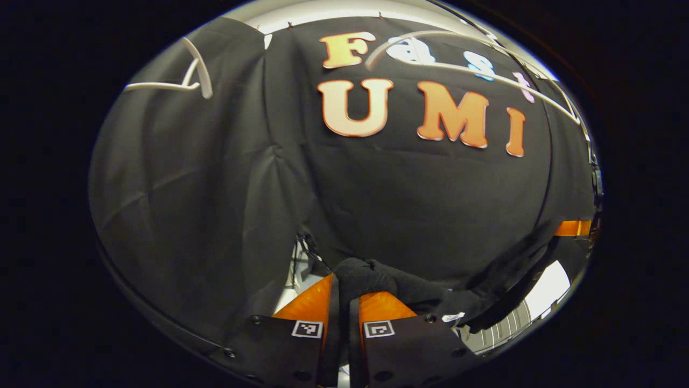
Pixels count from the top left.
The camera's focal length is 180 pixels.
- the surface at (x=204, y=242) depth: 482 millimetres
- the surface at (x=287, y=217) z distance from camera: 906 millimetres
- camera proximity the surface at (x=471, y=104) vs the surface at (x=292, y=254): the surface at (x=471, y=104)
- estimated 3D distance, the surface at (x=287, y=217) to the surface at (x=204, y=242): 486 millimetres
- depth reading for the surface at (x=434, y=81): 529 millimetres
